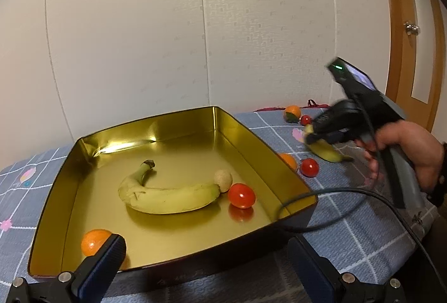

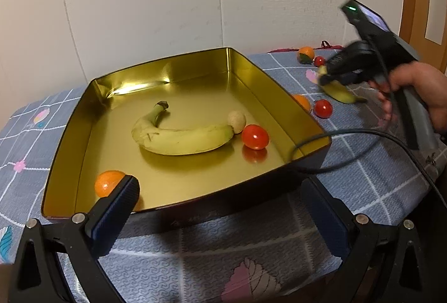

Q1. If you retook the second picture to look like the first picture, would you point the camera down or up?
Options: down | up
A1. up

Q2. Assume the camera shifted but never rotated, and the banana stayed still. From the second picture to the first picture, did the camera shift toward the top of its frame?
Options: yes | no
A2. yes

